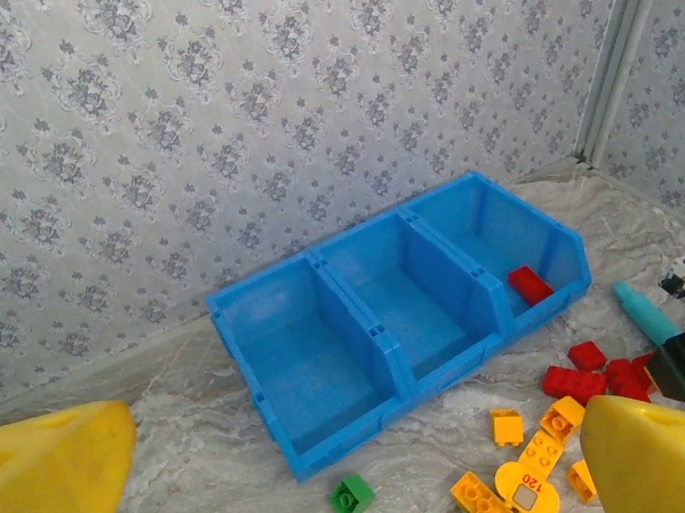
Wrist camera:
Looking through the camera, pixel (674, 424) is about 7 cm away.
The range from the camera to the blue bin at (277, 358) is 63 cm.
Straight-line distance, pixel (511, 41) to the blue bin at (277, 358): 60 cm.
